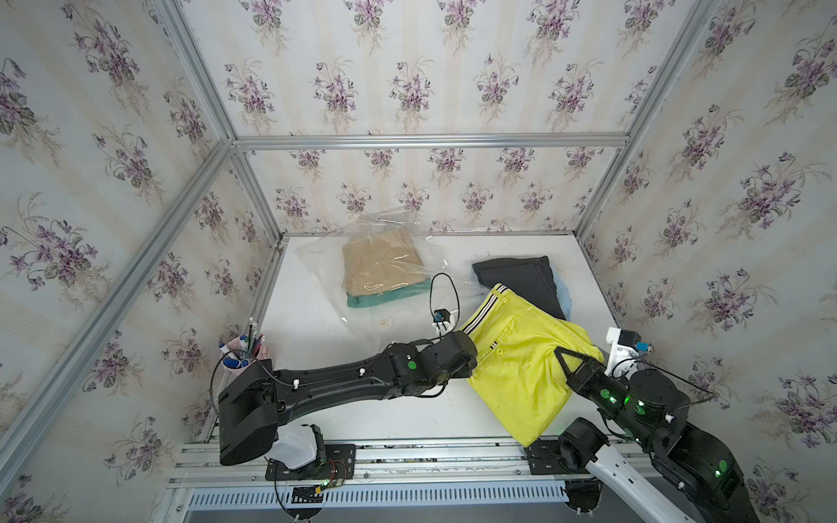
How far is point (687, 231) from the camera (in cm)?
80.8
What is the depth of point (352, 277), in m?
1.009
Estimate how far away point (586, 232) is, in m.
1.235
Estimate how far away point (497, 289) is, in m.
0.784
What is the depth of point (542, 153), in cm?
104.2
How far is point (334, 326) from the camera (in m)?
0.962
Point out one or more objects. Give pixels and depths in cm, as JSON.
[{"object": "beige folded trousers", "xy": [383, 261], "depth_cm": 100.3}]
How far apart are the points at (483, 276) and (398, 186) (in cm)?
43.6
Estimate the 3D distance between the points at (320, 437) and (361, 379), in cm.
29.7
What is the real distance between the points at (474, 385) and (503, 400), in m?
0.069
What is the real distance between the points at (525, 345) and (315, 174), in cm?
84.5
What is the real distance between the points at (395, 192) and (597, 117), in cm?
66.8
